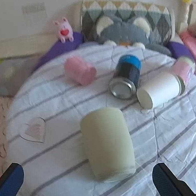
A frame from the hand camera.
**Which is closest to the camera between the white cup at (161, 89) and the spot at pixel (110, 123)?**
The spot at pixel (110, 123)

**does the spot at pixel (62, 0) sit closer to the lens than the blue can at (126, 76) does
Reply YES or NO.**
NO

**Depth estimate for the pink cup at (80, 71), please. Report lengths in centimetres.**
37.8 cm

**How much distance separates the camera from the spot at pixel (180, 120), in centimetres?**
31.3 cm

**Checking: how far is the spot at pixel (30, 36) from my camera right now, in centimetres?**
145.8 cm

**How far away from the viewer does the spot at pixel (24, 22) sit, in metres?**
1.356 m

